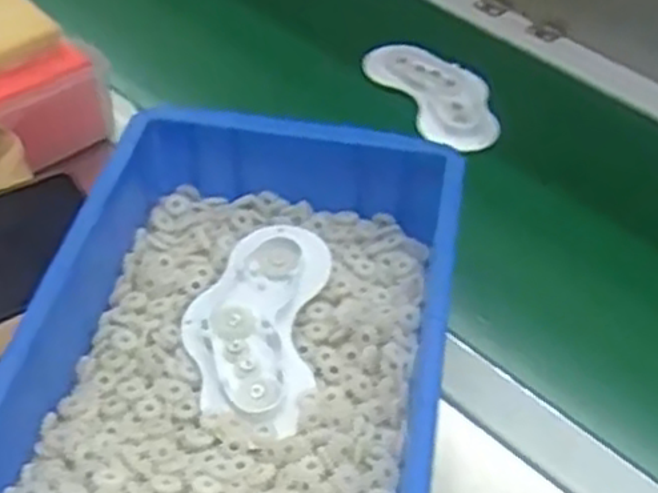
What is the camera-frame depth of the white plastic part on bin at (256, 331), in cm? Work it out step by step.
Edges: (295, 226), (268, 432)
Actual span parallel to the image plane ~ 11.9 cm
Span in the image = sqrt((295 - 268)**2 + (432 - 226)**2) = 208 px
Focal length ~ 870 px
Depth = focal length * actual span / span in the image = 870 * 11.9 / 208 = 49.8 cm
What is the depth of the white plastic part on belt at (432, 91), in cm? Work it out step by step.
Edges: (361, 61), (500, 131)
Actual span parallel to the image plane ~ 12.8 cm
Span in the image = sqrt((500 - 361)**2 + (131 - 61)**2) = 156 px
Depth = focal length * actual span / span in the image = 870 * 12.8 / 156 = 71.4 cm
